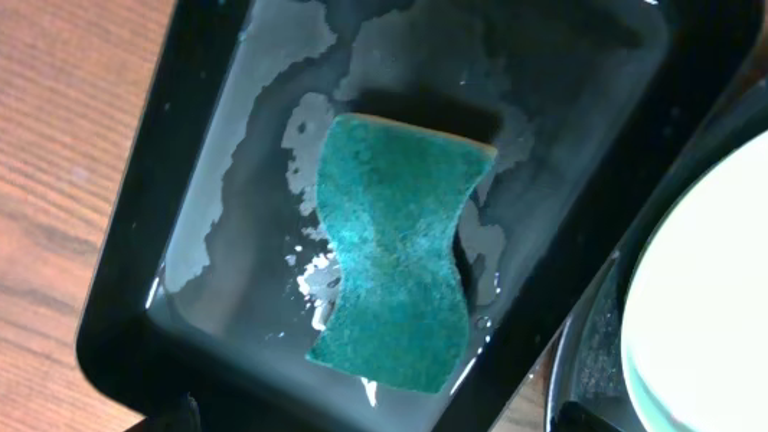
Using the black rectangular tray @ [579, 81] as the anchor, say whether the green sponge is right or left of it in the image.
left
Is 300 millimetres forward too far, in the sense that the gripper's fingertips would go past the black rectangular tray @ [579, 81]?
yes
In the image, going from the green sponge to the black rectangular tray @ [579, 81], is the direction up or down?
up
